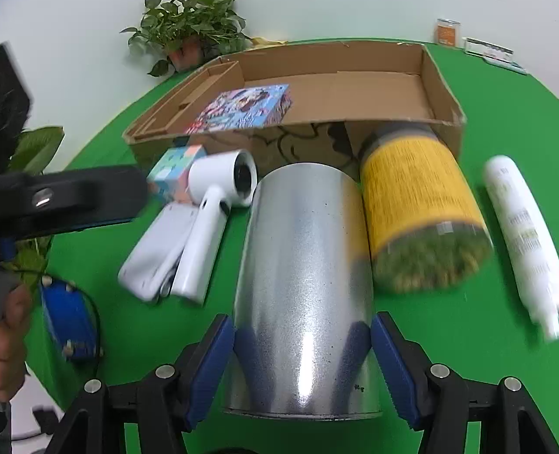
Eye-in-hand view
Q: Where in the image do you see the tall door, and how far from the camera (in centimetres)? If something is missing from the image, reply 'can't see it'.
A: can't see it
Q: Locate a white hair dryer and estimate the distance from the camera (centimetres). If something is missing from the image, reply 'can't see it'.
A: (x=214, y=224), 23cm
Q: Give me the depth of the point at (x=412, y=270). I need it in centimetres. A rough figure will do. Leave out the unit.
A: 15
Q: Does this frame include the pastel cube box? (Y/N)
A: Y.
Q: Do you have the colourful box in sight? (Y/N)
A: Y.
